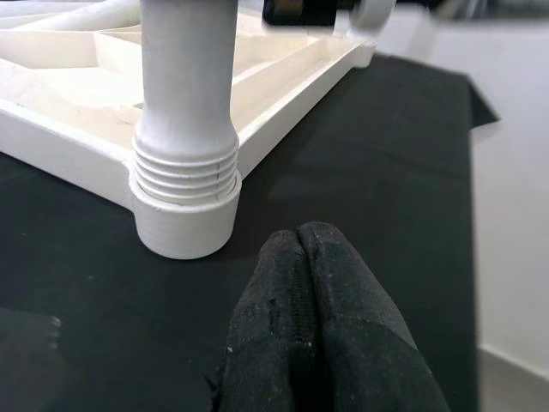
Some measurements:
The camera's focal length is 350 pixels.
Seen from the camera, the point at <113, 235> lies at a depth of 20 centimetres.
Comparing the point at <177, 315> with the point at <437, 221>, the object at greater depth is the point at <437, 221>.
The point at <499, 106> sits 63 centimetres from the camera.
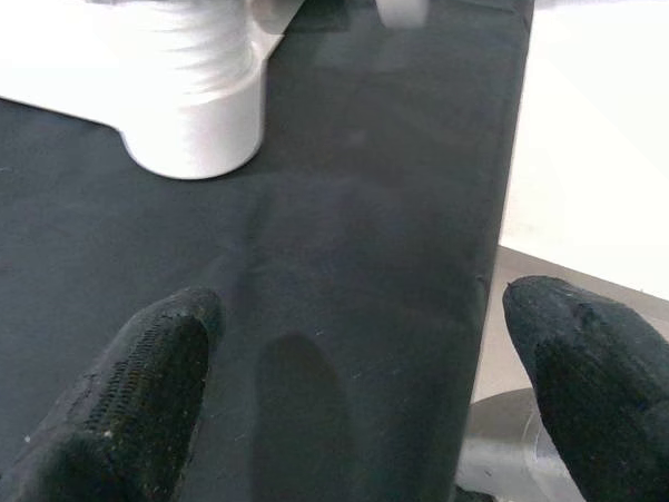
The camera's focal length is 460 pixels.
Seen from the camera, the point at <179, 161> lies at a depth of 19 centimetres.
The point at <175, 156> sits 19 centimetres from the camera.
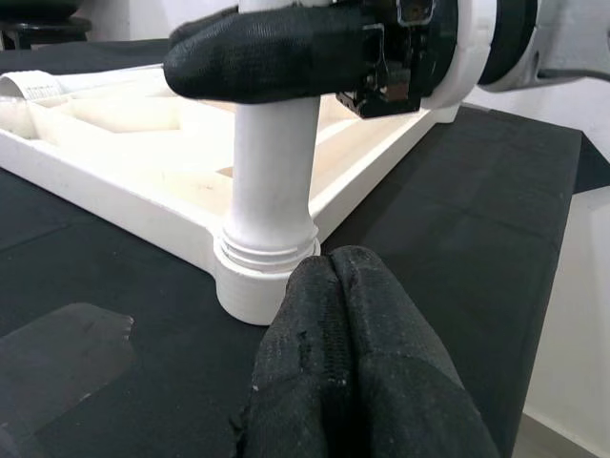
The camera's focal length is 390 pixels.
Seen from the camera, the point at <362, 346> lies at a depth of 6 centimetres.
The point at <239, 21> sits 11 centimetres from the camera.
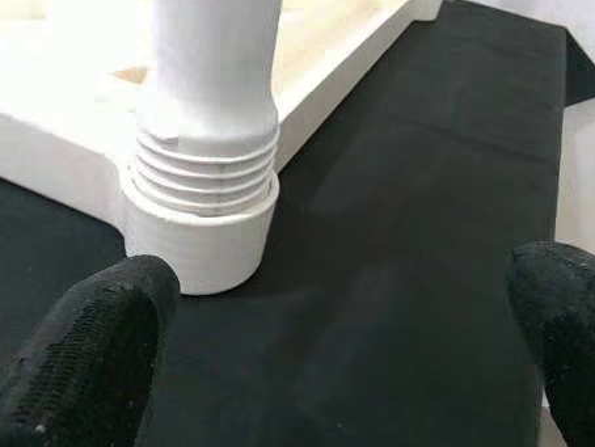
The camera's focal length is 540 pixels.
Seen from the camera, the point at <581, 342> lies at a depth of 7 centimetres.
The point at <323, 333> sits 21 centimetres from the camera.
